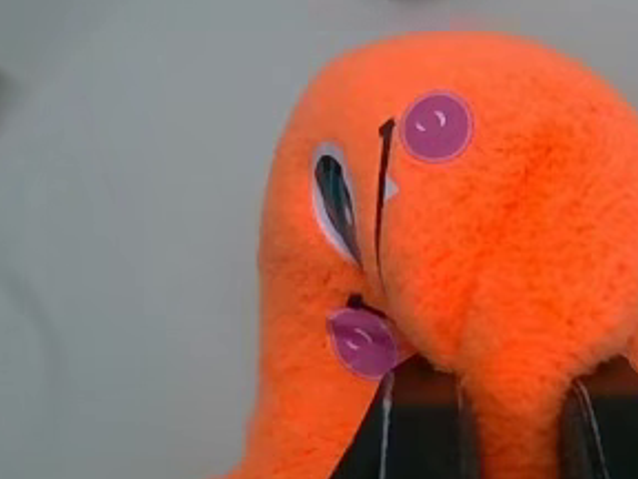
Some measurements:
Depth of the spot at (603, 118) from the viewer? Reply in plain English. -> It's 10 centimeters away.
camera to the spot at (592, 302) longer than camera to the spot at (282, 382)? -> No
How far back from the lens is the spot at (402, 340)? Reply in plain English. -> 10 centimeters, roughly.
